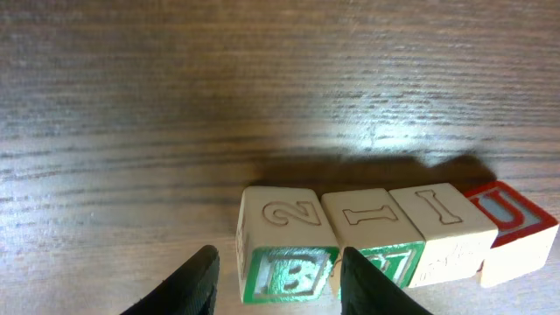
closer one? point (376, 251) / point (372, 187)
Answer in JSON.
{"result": "point (376, 251)"}
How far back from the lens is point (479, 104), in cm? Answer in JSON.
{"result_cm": 11.1}
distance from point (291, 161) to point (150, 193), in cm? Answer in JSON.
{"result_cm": 5.4}
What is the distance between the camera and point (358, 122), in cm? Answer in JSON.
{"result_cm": 10.5}
